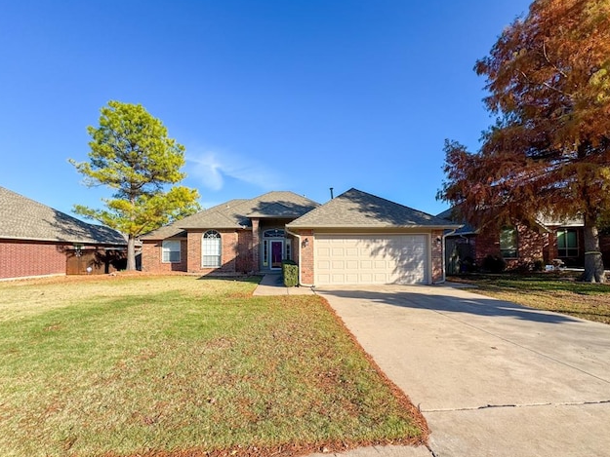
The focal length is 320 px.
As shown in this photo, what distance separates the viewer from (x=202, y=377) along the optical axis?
397cm

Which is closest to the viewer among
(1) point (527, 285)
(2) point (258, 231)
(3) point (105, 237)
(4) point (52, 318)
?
(4) point (52, 318)

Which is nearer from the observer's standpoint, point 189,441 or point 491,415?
point 189,441

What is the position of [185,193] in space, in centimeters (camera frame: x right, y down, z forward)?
(-806, -237, 2132)

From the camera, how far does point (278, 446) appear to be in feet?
8.47

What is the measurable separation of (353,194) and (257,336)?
1115cm

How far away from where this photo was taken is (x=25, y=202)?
2121 cm

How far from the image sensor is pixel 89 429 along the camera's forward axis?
2851 millimetres

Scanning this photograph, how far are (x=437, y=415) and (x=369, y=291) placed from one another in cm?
845

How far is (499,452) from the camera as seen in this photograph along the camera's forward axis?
255 centimetres

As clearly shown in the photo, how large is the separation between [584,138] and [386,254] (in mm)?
8663

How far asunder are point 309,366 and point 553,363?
344 cm

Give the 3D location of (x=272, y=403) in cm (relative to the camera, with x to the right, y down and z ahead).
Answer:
(-34, 183, 329)

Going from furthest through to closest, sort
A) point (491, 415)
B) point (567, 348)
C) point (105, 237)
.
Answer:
point (105, 237) → point (567, 348) → point (491, 415)

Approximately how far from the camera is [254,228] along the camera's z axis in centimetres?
1877

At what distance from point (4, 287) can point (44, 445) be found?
14994 millimetres

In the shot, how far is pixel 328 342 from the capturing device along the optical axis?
213 inches

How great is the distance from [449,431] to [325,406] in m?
1.16

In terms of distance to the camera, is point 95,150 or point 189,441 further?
point 95,150

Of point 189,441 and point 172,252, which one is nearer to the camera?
point 189,441

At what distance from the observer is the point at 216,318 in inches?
285

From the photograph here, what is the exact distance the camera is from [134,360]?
4.61 m

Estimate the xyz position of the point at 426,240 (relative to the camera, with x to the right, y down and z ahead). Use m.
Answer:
(5.31, 0.52, 13.88)
